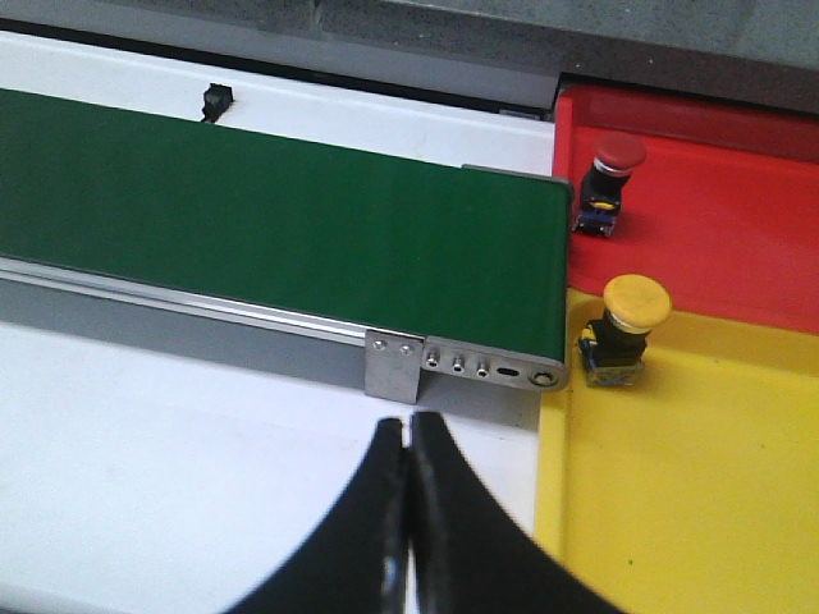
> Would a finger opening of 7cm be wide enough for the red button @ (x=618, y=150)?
Yes
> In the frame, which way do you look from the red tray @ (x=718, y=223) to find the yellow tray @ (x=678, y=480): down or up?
Down
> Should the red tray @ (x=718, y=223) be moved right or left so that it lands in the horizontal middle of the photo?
Left
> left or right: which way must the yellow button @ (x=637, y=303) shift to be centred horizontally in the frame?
Left
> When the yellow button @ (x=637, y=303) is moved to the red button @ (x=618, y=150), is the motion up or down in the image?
Up
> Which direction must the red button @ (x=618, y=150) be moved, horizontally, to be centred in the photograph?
Left
